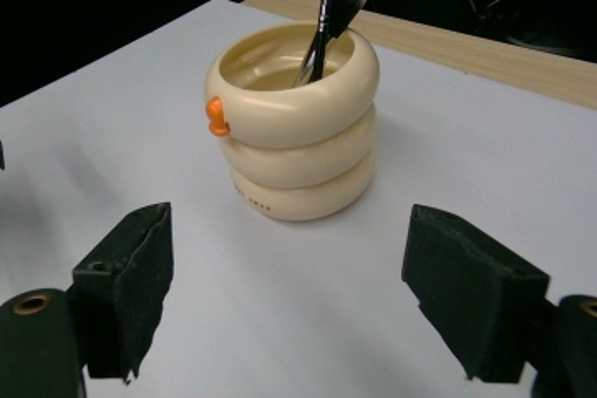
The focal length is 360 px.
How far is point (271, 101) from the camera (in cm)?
18.4
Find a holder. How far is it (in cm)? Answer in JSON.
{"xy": [292, 125], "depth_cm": 18.5}
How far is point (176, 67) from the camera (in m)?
0.442
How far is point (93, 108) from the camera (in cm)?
41.7
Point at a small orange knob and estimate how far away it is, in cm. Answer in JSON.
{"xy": [214, 116], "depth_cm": 19.7}
